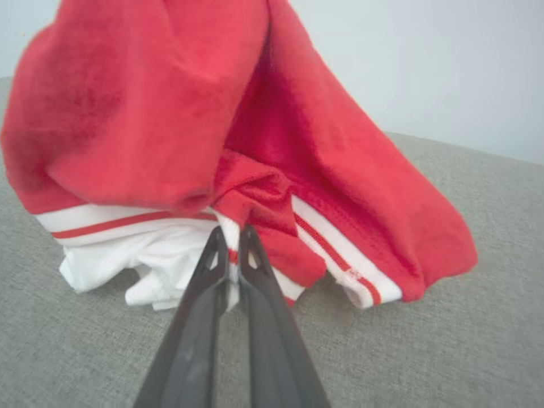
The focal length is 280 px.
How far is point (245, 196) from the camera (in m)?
0.115
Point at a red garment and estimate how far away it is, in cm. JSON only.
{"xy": [135, 113], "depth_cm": 9.6}
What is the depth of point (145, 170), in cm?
10.0
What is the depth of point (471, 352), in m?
0.126
